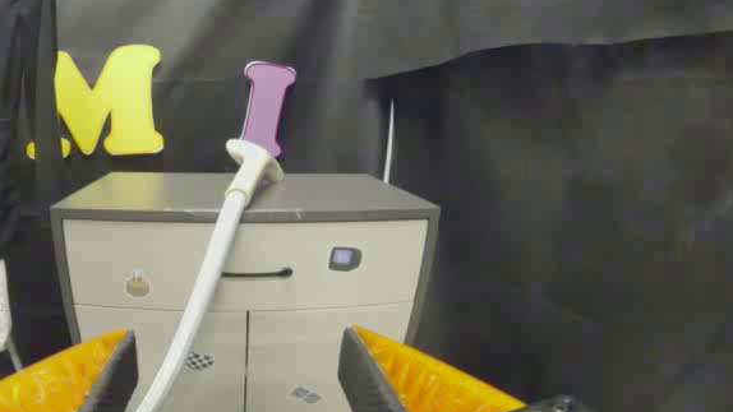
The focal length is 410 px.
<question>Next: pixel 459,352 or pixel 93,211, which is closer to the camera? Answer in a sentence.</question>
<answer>Between pixel 93,211 and pixel 459,352, the nearer to the camera turns out to be pixel 93,211.</answer>
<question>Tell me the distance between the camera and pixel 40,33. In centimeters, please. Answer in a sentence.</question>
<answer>From the look of it, pixel 40,33 is 43.9 cm from the camera.</answer>
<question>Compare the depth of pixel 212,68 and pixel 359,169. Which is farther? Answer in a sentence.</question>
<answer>Between pixel 359,169 and pixel 212,68, the one that lies farther from the camera is pixel 359,169.</answer>
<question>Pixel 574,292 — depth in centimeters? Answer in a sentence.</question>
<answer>Seen from the camera, pixel 574,292 lies at a depth of 60.3 cm.</answer>
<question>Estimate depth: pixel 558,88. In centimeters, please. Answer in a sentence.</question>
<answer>The distance from the camera to pixel 558,88 comes out to 60.9 cm.</answer>
